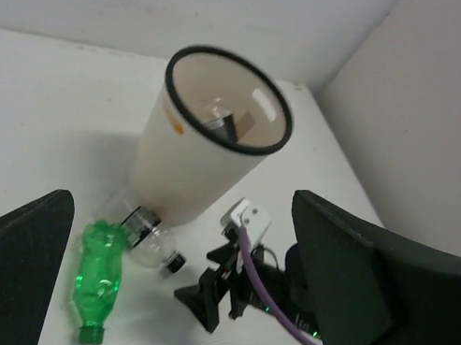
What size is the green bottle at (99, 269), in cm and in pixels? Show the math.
True span ~ 15.4 cm
Edges: (87, 344), (107, 224)
Apparent span = sqrt((107 - 87)**2 + (344 - 224)**2) = 122 px
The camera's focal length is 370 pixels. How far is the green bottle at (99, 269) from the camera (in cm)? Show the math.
Distance from the camera = focal length * true span / apparent span = 370 * 15.4 / 122 = 46.7 cm
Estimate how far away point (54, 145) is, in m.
0.612
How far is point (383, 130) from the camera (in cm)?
93.4
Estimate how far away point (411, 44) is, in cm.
87.7
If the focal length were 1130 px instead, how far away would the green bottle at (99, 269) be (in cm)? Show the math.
Distance from the camera = focal length * true span / apparent span = 1130 * 15.4 / 122 = 142.6 cm
